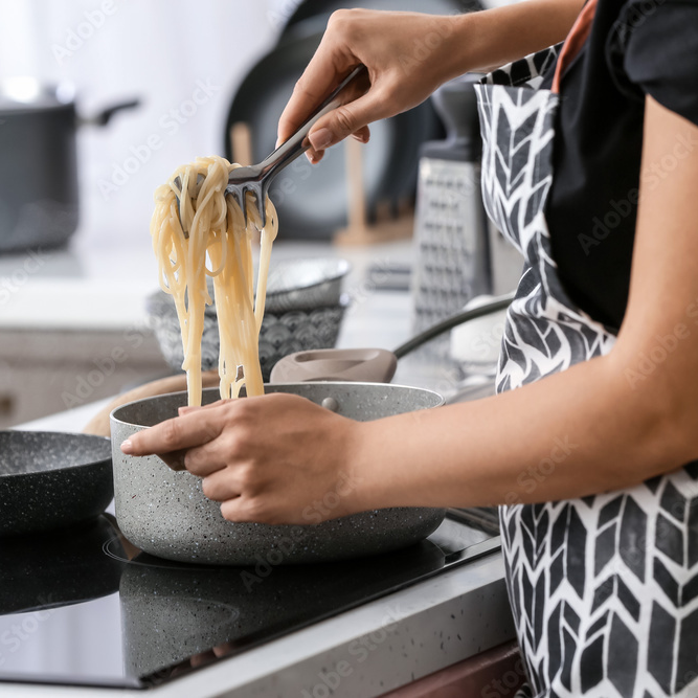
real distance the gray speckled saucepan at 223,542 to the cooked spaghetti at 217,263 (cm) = 19.4
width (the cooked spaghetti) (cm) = 6.7
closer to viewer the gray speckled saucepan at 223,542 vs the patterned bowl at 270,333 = gray speckled saucepan
